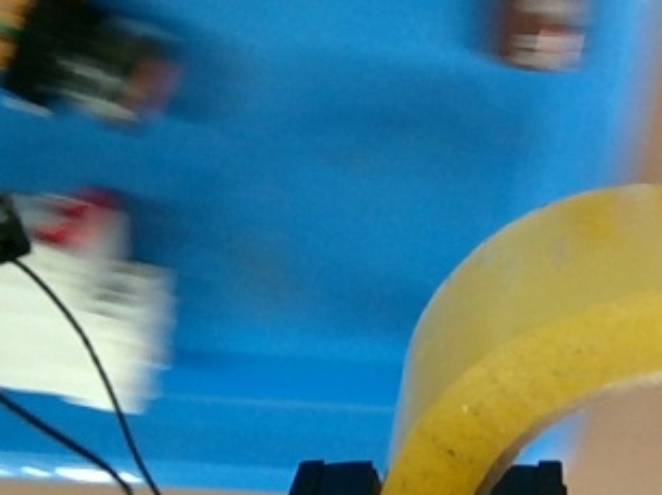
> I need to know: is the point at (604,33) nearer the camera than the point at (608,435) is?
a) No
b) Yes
b) Yes
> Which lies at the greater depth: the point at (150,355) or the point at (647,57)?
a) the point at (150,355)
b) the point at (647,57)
a) the point at (150,355)
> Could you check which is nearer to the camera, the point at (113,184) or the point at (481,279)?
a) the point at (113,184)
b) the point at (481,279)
b) the point at (481,279)
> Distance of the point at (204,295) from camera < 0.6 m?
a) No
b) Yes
b) Yes
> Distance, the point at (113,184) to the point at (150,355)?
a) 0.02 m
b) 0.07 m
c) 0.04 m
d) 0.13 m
b) 0.07 m
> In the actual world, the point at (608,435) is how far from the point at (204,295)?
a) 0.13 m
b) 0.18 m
b) 0.18 m
